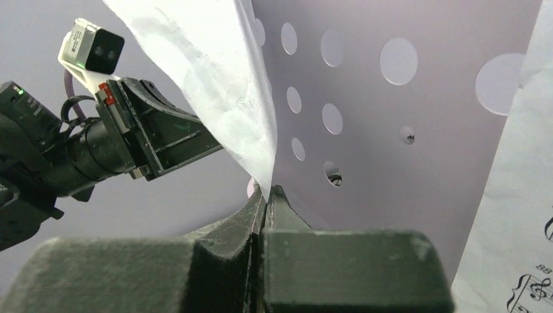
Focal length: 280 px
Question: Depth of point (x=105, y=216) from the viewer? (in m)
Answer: About 0.678 metres from the camera.

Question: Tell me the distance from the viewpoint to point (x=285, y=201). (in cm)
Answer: About 11.6 centimetres.

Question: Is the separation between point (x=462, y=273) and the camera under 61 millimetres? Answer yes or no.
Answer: No.

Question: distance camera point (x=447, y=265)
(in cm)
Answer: Roughly 14.5 centimetres.

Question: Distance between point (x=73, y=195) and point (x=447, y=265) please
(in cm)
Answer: 34.9 centimetres or so.

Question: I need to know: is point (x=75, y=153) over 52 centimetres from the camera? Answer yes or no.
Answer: No.

